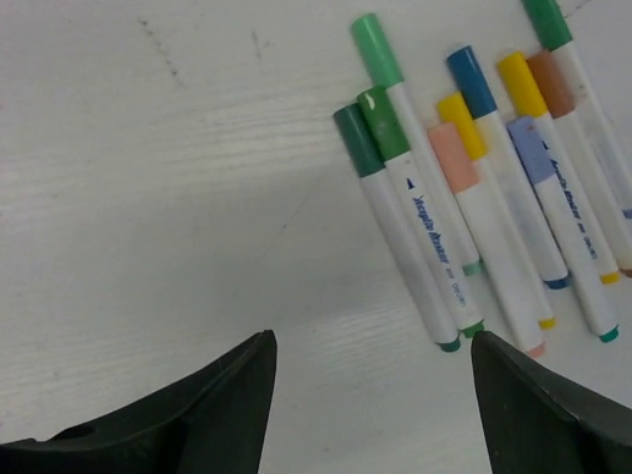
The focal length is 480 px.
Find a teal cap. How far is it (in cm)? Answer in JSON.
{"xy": [349, 119], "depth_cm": 20.9}
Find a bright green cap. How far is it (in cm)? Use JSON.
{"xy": [373, 100], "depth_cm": 20.7}
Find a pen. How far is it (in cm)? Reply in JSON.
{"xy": [384, 125], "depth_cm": 20.9}
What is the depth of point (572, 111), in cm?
22.5
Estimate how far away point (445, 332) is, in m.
0.237
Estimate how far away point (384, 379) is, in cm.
23.9
